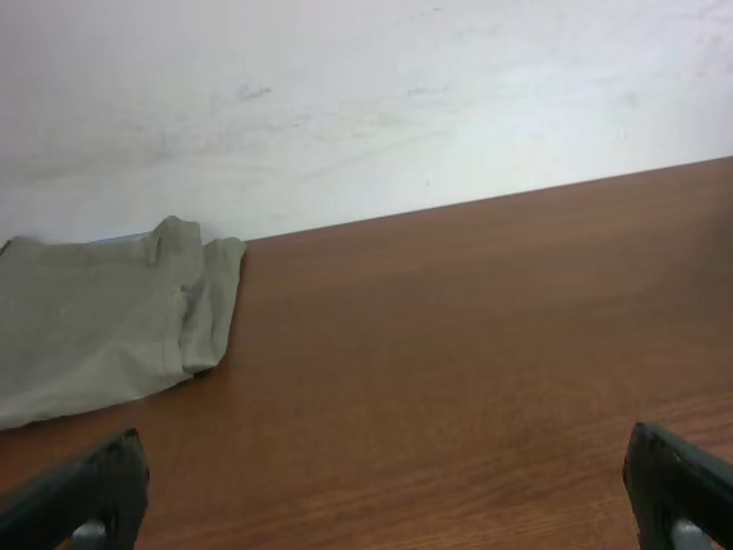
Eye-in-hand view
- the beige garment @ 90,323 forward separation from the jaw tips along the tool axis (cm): 29.6
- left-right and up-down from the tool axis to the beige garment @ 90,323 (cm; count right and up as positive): -26.1, -15.4
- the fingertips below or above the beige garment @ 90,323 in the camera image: below
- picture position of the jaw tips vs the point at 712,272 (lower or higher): lower
